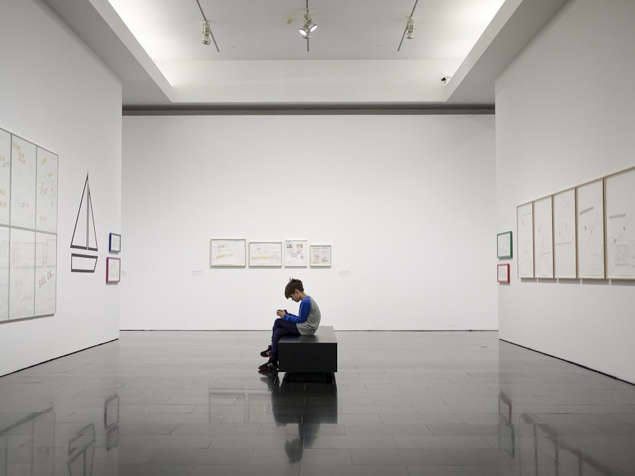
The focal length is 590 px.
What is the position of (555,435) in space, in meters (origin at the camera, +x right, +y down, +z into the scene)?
(1.97, 1.64, 4.92)

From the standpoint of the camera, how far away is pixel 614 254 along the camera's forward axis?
26.5 ft

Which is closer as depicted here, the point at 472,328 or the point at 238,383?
the point at 238,383

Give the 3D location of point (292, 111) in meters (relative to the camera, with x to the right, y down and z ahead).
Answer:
(-0.66, -3.34, 15.49)

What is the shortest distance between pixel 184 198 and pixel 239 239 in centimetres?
183

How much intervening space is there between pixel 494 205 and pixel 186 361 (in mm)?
9675

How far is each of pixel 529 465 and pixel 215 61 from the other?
13130 mm

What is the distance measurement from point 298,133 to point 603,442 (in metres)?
11.9

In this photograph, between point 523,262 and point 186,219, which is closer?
point 523,262

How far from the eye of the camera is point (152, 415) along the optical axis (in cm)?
553

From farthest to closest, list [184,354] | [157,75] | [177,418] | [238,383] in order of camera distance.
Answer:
[157,75]
[184,354]
[238,383]
[177,418]

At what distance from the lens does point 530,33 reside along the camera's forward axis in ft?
35.9

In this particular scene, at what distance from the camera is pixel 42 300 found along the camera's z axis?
899 cm

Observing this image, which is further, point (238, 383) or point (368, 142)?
point (368, 142)

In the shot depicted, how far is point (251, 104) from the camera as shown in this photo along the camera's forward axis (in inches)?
595

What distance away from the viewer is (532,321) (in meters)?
11.1

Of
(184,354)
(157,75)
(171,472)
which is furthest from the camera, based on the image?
(157,75)

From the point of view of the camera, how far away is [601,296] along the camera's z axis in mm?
8469

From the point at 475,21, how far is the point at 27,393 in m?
11.2

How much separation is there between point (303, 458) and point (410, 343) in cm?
795

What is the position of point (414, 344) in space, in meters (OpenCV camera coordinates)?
(1.93, 2.13, 11.77)

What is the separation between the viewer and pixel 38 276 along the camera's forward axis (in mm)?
8844

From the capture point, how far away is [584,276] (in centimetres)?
895
